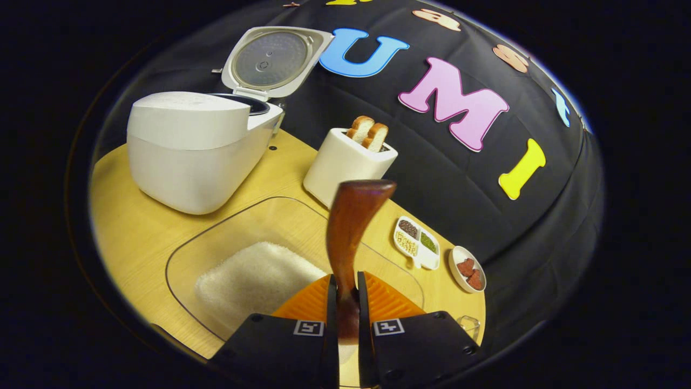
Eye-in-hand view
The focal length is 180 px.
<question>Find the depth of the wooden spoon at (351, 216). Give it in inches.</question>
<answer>About 3.3 inches from the camera.</answer>
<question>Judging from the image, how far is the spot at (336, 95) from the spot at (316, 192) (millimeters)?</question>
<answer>481 millimeters</answer>
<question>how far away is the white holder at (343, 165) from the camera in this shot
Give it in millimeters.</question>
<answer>Approximately 314 millimeters.</answer>
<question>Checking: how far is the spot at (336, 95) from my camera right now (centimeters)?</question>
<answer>I'd estimate 56.2 centimeters.</answer>
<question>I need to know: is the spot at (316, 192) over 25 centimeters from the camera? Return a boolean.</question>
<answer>true</answer>
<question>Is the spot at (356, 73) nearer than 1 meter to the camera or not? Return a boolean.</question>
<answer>true</answer>
